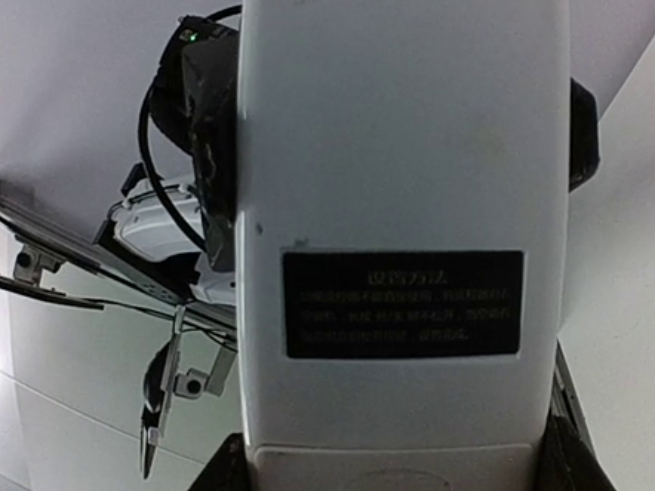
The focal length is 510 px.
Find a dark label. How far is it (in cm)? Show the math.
Location: (378, 304)
Edges: (285, 306), (521, 304)
Apparent span = sqrt((521 - 285)**2 + (306 - 304)**2) = 236 px
Physical span ~ 3.7 cm
Depth = focal length * physical span / apparent span = 510 * 3.7 / 236 = 8.0 cm
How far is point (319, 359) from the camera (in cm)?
7.8
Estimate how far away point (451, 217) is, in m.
0.077
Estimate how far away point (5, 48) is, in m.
0.536
